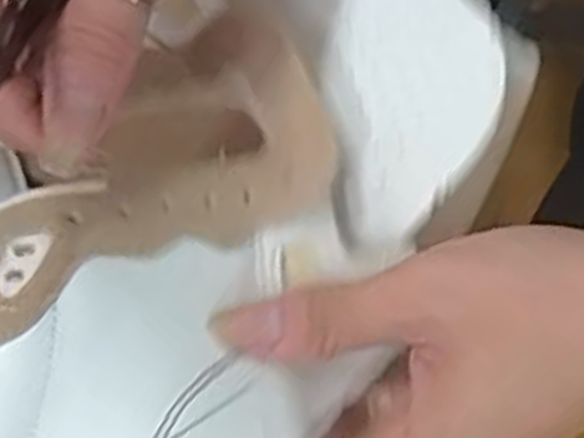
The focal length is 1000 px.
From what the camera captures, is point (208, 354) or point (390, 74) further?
point (390, 74)

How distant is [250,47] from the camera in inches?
11.69

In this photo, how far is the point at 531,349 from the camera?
242 millimetres

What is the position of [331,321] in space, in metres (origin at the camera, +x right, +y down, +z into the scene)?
(0.010, 0.027, 0.259)

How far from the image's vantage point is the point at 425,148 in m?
0.292

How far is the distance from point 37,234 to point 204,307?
0.048m

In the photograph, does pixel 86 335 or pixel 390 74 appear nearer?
pixel 86 335

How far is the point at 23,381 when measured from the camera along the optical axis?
0.777ft

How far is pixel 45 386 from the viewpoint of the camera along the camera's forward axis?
237 millimetres

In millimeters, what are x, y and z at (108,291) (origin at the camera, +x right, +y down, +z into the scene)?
(-46, 18, 252)

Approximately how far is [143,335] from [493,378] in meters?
0.087

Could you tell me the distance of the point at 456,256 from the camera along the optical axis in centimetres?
25.5

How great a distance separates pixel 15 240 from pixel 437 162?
0.395 feet

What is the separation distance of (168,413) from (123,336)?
22mm

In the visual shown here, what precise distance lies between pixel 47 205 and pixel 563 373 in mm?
135

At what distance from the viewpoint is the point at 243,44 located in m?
0.298

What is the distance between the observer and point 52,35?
24.6cm

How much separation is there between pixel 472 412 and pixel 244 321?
0.208ft

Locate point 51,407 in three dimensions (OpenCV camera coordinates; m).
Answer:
(-0.057, 0.045, 0.236)

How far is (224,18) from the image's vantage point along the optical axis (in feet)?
0.999
